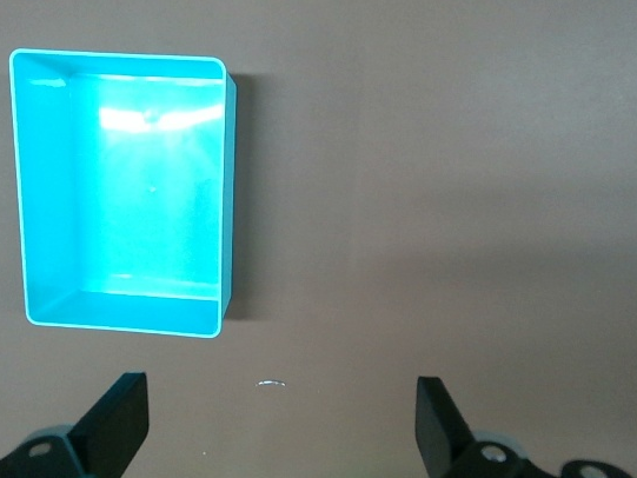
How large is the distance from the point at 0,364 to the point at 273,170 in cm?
50.5

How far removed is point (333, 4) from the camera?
22.00 inches

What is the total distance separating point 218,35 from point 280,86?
10.1 centimetres

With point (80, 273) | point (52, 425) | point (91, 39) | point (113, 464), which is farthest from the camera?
point (52, 425)

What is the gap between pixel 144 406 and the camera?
153mm

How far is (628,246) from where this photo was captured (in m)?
0.614

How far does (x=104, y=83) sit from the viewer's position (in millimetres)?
584

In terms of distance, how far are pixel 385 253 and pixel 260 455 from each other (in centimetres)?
36.2

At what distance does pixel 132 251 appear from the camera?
63.2 centimetres

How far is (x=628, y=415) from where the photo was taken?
665 millimetres

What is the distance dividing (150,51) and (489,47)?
43.0cm

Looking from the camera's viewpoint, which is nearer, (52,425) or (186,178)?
(186,178)

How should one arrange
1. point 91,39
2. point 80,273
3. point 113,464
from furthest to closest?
point 80,273
point 91,39
point 113,464

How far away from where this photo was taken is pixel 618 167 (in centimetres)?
59.3

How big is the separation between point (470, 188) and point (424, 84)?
5.85 inches

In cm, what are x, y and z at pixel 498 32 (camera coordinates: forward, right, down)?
(56.1, 22.4, -25.7)

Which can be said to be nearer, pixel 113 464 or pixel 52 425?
pixel 113 464

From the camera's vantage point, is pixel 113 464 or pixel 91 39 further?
pixel 91 39

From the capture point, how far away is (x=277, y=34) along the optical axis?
568 millimetres

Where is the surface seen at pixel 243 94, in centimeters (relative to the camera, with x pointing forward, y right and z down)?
(58.4, -9.8, -18.7)

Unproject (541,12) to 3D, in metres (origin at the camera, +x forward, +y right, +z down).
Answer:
(0.556, 0.274, -0.280)

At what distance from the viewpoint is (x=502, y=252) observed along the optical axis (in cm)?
62.0

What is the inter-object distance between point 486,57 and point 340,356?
1.455 feet
